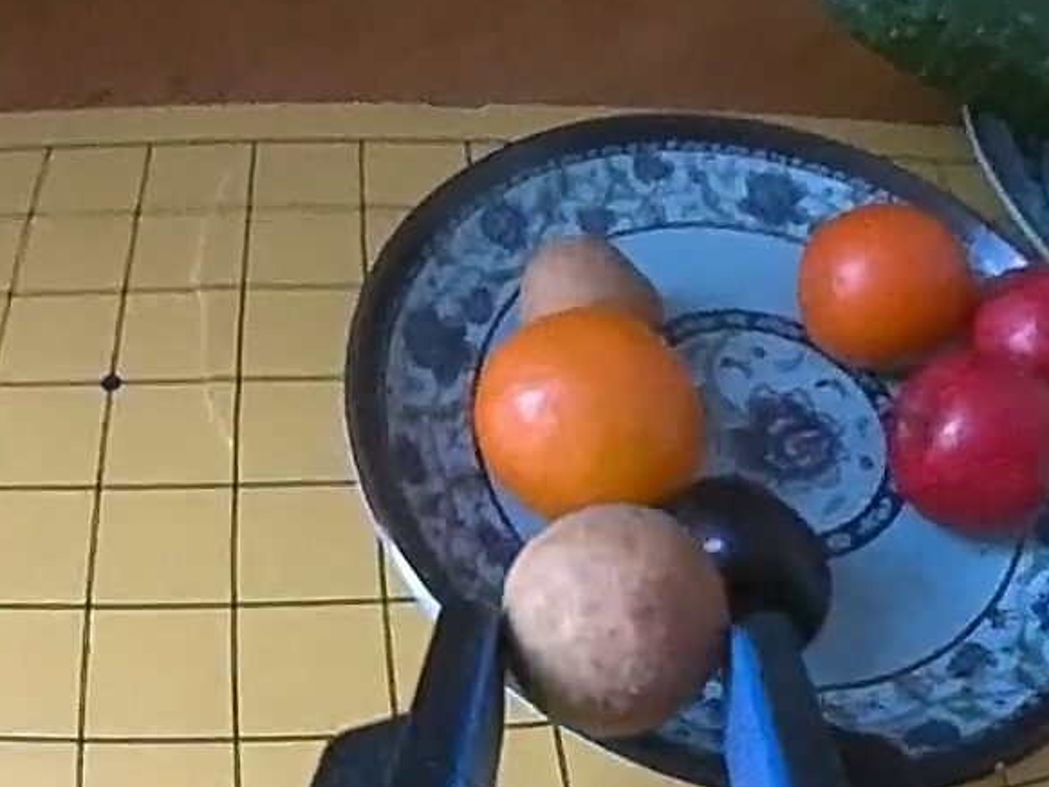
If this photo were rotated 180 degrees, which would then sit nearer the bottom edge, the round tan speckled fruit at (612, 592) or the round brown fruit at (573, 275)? The round brown fruit
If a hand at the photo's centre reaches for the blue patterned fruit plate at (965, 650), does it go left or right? Right
